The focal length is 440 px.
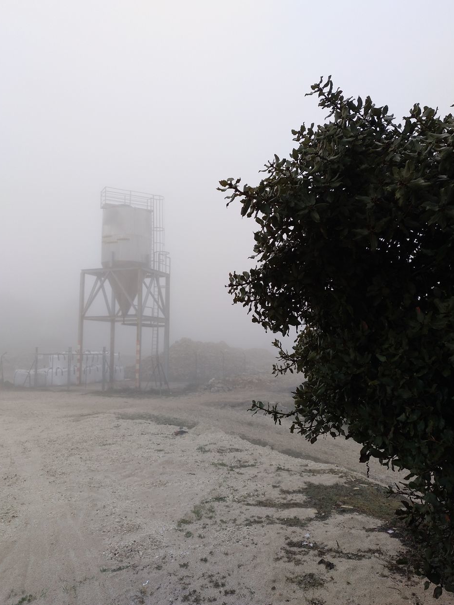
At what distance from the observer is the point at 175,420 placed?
13577 mm

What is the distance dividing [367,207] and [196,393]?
22242 mm

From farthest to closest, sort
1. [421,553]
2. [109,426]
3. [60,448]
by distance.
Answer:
[109,426] > [60,448] > [421,553]

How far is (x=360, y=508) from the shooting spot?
6.26 meters

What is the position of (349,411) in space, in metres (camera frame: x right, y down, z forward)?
(0.84, 0.75, 3.01)

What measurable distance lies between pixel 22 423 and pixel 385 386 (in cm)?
1305

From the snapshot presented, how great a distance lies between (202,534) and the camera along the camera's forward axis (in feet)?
17.9

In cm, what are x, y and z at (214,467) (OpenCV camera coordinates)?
(-23, 313, 832)

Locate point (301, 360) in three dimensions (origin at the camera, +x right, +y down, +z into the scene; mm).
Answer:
(646, 502, 3794)

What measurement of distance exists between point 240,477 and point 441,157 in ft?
21.9

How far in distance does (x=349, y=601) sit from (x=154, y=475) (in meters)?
4.60

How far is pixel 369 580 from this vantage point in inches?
167

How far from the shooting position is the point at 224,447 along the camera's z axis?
9913mm

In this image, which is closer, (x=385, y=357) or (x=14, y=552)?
(x=385, y=357)

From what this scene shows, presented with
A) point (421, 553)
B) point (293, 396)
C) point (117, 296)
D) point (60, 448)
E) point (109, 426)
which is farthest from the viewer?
point (117, 296)

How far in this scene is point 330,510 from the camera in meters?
6.16

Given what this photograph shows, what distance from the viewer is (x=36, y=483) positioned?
748 centimetres

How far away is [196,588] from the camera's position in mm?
4279

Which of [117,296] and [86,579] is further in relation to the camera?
[117,296]

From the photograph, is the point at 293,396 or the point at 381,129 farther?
the point at 293,396

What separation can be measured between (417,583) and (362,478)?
3994mm

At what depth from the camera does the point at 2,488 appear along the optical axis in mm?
7180

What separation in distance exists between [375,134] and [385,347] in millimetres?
1451
